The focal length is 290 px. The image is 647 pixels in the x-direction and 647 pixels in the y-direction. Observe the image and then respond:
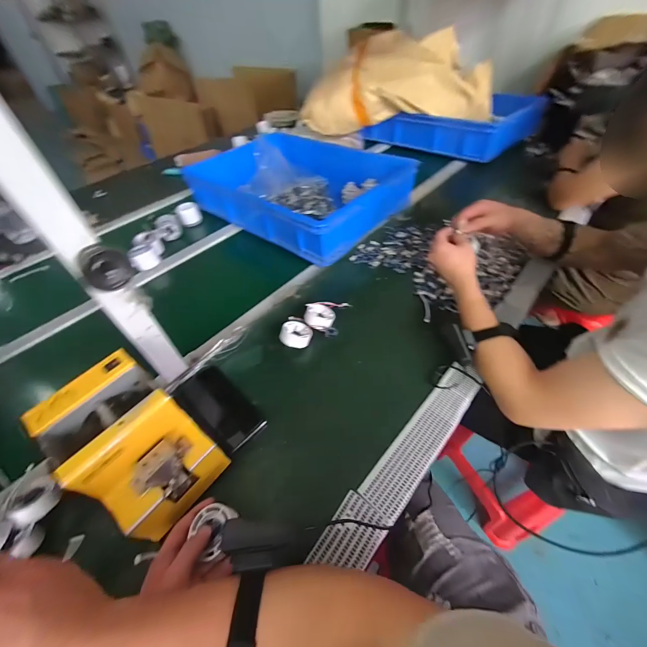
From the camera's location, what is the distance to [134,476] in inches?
13.61

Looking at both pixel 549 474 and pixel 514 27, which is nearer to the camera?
pixel 549 474

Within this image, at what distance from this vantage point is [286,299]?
64.7cm

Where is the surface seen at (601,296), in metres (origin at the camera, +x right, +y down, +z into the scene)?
(0.830, -0.082, 0.875)

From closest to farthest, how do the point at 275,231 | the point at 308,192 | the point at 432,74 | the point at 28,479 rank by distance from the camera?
the point at 28,479 < the point at 275,231 < the point at 308,192 < the point at 432,74

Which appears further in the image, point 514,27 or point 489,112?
point 514,27

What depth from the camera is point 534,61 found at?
49.52 inches

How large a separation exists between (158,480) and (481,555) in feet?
1.704

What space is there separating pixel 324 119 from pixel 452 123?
0.468m

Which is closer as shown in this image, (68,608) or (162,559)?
(68,608)

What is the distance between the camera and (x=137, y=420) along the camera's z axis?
34.0cm

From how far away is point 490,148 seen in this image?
1.026m

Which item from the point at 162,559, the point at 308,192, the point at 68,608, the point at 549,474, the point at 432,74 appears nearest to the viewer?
the point at 68,608

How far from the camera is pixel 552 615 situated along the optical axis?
32.85 inches

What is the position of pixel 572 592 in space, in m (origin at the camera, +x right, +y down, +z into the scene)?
(0.695, 0.750, 0.818)

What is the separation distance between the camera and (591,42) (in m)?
1.028

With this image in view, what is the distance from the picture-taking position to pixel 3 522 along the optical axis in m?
0.366

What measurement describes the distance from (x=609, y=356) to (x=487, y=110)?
42.53 inches

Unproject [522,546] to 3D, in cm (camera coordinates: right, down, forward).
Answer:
(60.8, 68.2, 89.9)

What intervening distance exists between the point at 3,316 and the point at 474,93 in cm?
177.9

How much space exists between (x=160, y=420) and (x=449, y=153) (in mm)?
1240

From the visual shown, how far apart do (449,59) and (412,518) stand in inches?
54.37

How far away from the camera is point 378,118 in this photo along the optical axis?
1.121 meters
